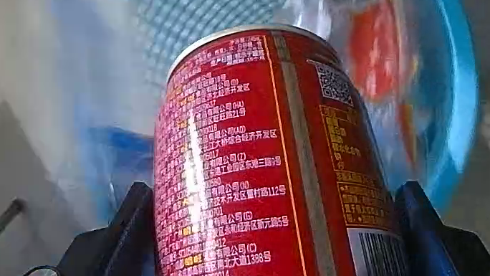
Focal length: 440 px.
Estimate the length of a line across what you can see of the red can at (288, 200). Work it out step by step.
Actual span ≈ 5.5 cm
Edge pixels: (154, 219), (387, 187)
Span in pixels = √((387 - 154)² + (219 - 187)²) = 235 px
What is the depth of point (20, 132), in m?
0.659
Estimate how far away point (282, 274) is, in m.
0.079
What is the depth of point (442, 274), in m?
0.081
